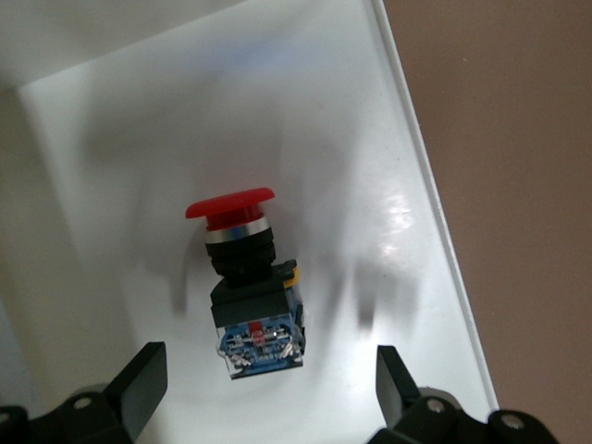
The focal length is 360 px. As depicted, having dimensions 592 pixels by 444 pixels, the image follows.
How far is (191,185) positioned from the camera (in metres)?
0.187

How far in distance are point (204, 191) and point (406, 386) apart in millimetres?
130

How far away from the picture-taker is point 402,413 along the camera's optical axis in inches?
4.43

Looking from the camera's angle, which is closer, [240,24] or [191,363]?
[240,24]

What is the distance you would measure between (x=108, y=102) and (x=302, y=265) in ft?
0.432

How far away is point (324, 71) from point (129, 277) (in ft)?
0.491

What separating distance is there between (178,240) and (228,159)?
0.051 m

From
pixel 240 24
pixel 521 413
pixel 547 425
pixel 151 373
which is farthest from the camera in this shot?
pixel 547 425

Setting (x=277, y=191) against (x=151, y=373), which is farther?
(x=277, y=191)

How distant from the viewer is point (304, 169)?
0.600 feet

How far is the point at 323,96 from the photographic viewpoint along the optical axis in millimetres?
178

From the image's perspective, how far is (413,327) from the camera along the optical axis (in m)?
0.190

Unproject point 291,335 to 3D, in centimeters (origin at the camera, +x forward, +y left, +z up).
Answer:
(16.1, 0.3, -5.0)

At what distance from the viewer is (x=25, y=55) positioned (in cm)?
17.1

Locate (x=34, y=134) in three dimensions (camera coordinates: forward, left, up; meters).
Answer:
(0.190, 0.141, 0.048)

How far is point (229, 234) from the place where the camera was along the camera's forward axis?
6.22 inches

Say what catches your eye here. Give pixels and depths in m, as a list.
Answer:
- button (241,269): 0.161 m

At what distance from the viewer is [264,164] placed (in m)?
0.183
